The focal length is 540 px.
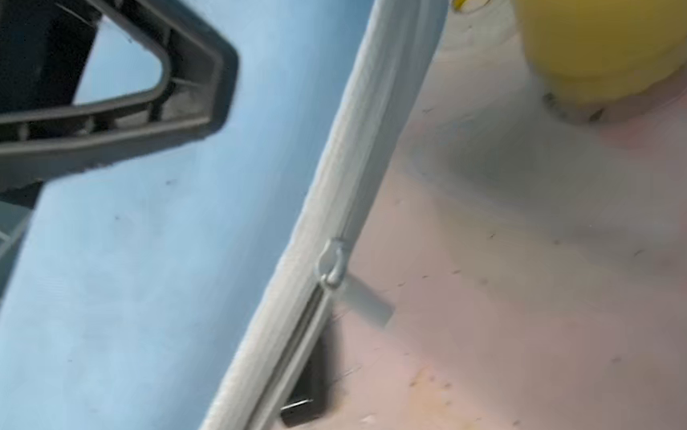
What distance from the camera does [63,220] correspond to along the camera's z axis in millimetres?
130

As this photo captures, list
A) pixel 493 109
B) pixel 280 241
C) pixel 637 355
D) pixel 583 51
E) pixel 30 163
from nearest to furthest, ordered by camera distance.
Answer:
pixel 280 241 < pixel 30 163 < pixel 637 355 < pixel 583 51 < pixel 493 109

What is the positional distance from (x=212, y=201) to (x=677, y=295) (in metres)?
0.28

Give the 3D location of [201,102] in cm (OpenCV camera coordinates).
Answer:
(-2.8, -2.0, 11.4)

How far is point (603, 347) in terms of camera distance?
0.29 metres

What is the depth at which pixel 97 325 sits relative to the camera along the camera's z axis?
0.12m

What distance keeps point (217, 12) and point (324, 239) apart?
0.05 meters

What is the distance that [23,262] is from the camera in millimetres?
135

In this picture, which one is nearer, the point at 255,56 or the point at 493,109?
the point at 255,56

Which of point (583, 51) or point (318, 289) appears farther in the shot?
point (583, 51)

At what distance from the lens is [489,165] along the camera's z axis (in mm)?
406

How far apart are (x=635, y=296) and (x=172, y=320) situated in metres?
0.28

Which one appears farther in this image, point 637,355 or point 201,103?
point 637,355

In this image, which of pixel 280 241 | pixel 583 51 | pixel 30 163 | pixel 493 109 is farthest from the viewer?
pixel 493 109

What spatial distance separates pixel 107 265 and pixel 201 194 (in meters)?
0.03

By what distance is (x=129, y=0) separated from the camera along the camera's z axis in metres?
0.12

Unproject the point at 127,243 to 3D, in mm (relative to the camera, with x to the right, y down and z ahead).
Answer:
(-47, 7, 120)

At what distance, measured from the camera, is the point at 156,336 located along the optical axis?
0.11 m

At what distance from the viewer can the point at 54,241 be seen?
130mm

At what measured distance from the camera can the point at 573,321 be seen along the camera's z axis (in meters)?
0.31

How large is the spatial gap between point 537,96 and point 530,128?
0.03 meters

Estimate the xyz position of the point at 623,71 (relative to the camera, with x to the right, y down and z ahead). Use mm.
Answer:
(165, -76, 334)

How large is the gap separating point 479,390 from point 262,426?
22.7 cm
